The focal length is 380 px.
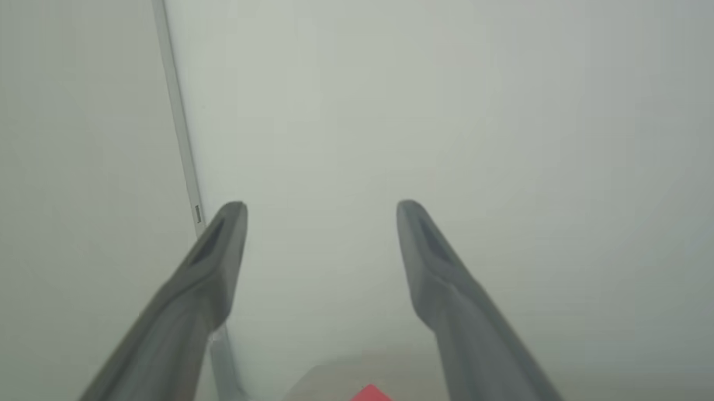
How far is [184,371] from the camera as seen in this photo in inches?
2.66

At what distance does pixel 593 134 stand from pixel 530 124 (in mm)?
76

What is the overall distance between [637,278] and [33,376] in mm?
814

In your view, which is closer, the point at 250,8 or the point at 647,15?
the point at 647,15

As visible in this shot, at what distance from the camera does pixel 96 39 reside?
1.773 feet

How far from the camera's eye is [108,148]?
0.562 m

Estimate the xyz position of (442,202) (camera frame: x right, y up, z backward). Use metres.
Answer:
(0.130, -0.004, -0.592)

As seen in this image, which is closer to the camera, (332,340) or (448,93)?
(448,93)

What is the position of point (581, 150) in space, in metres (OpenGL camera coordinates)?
(0.293, 0.066, -0.508)

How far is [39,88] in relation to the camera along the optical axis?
0.470m

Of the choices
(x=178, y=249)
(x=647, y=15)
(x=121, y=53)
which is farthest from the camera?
(x=178, y=249)

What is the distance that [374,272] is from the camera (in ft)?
2.181

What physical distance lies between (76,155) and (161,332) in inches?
23.29

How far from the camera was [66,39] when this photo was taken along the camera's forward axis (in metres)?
0.499

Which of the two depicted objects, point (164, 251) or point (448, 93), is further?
point (164, 251)

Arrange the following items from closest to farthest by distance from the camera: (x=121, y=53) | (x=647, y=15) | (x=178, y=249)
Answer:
1. (x=647, y=15)
2. (x=121, y=53)
3. (x=178, y=249)

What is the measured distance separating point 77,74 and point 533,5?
63.7cm

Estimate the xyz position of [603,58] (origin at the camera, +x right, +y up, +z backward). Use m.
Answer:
(0.304, 0.176, -0.473)

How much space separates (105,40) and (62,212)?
0.274 meters

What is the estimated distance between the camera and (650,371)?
0.542 metres

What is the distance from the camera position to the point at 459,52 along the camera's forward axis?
529mm

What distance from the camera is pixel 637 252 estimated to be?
51.3 cm

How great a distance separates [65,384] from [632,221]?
2.642 feet
